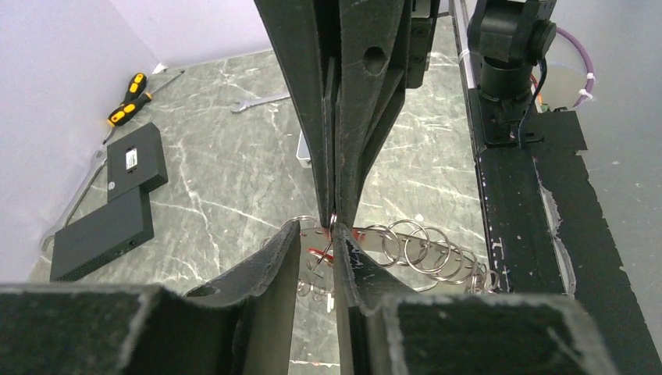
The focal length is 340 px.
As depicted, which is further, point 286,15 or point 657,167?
point 657,167

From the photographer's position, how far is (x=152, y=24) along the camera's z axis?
2.540 feet

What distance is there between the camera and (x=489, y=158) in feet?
1.422

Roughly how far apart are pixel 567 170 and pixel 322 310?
1.085 ft

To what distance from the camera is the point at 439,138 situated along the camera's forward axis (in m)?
0.476

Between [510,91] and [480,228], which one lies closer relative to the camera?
[480,228]

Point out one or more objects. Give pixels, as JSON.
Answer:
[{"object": "keyring", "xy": [421, 249]}]

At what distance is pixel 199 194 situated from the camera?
1.798 feet

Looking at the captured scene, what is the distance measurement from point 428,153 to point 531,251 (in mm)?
178

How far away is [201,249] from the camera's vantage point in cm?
48.5

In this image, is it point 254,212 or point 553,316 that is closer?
point 553,316

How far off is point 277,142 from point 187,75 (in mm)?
364

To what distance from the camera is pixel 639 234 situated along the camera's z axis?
337mm

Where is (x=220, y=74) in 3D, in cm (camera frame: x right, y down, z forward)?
(-23.9, -25.1, 73.2)

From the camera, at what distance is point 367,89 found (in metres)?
0.122

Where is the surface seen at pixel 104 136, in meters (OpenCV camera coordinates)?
(-0.484, -0.114, 0.715)

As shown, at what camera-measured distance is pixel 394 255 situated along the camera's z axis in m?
0.399

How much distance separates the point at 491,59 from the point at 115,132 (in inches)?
28.91
